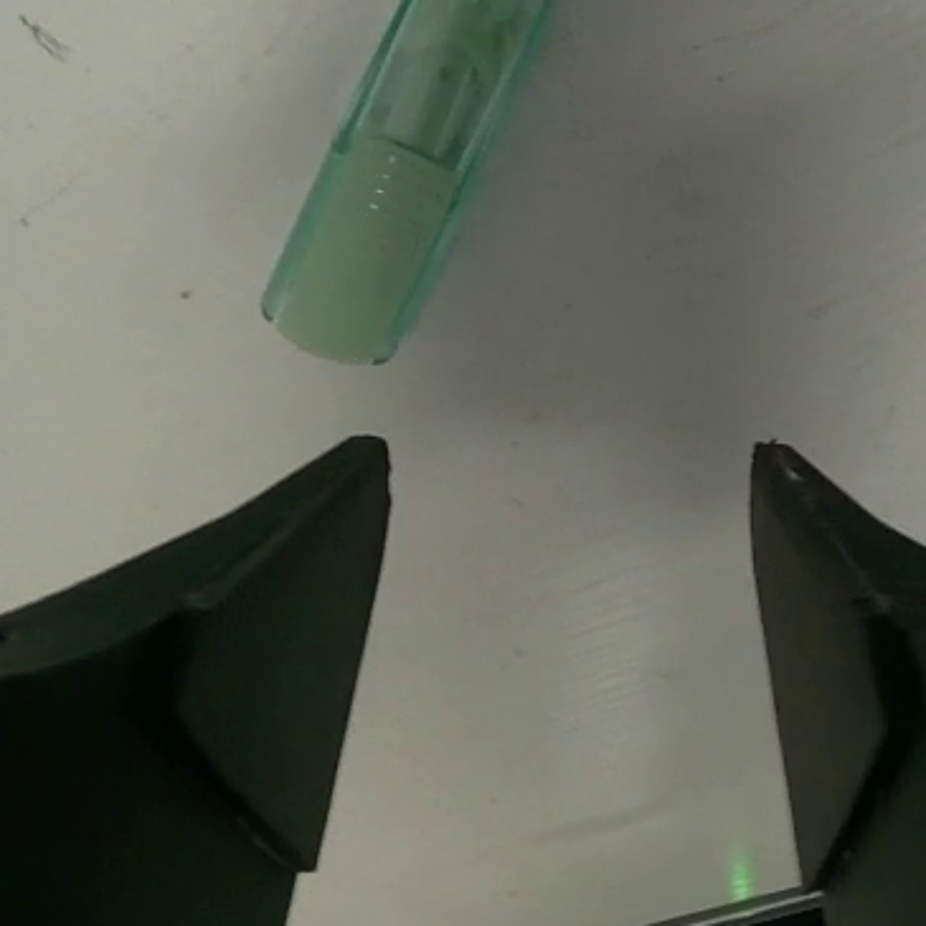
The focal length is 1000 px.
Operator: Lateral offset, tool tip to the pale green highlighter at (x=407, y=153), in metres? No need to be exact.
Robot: Looks like 0.03 m left.
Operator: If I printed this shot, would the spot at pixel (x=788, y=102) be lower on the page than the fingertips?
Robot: No.
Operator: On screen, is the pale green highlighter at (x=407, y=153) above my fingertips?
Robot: Yes.
